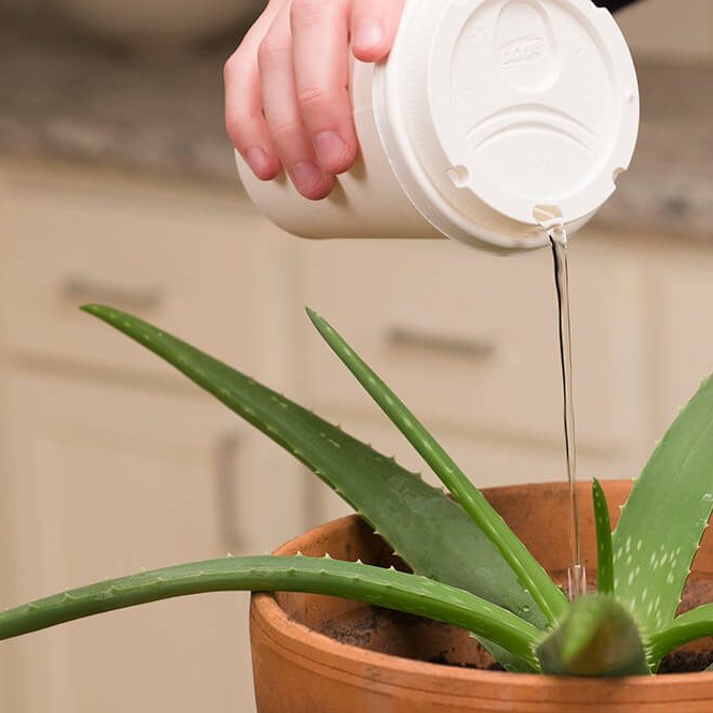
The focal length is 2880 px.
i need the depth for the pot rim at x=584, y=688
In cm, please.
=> Depth: 91.6cm.
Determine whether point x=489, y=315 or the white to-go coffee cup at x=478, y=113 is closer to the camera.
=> The white to-go coffee cup at x=478, y=113 is nearer.
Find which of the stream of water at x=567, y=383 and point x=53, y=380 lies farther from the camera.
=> Farther: point x=53, y=380
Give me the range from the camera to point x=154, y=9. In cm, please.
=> Around 283.7cm.
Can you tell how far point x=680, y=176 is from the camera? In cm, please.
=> Close to 215.5cm.
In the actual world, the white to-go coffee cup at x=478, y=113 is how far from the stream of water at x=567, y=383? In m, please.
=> 0.109m
